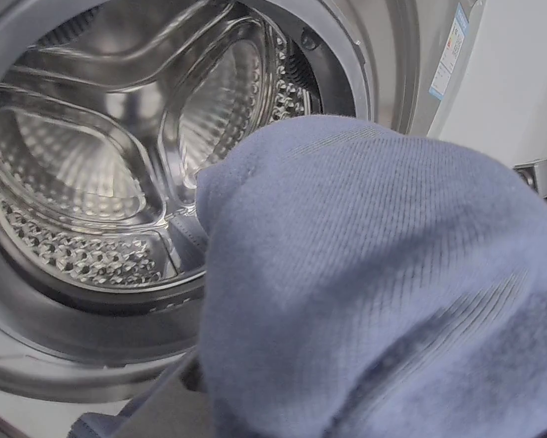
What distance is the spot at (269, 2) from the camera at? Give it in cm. ~9.9 cm
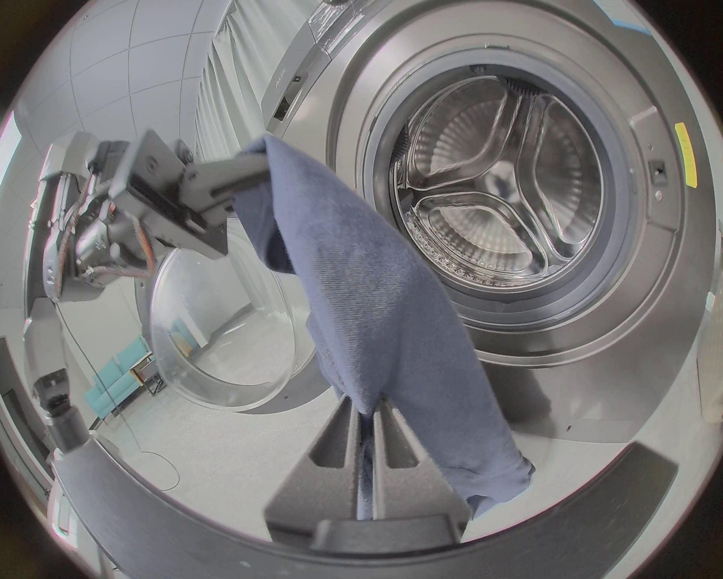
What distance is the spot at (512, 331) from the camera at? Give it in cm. ~21.7 cm
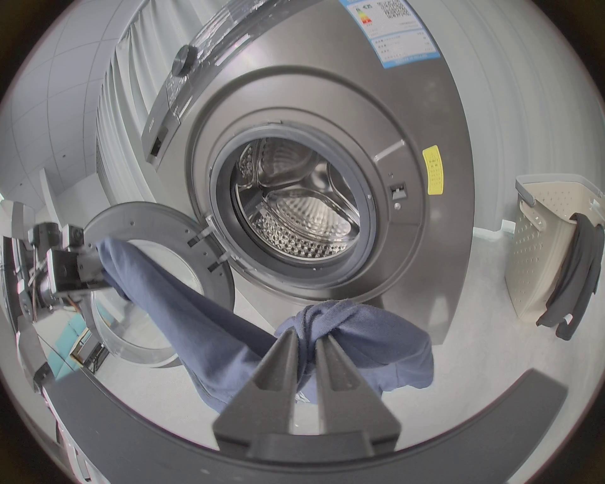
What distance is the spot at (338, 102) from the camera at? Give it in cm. ~14.8 cm
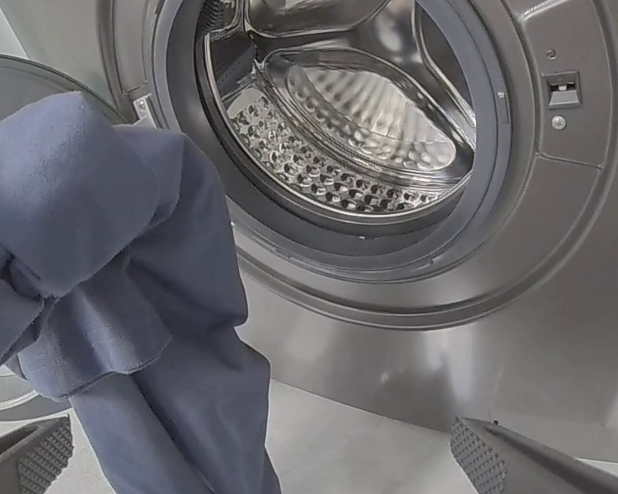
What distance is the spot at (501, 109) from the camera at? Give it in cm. ~23.6 cm
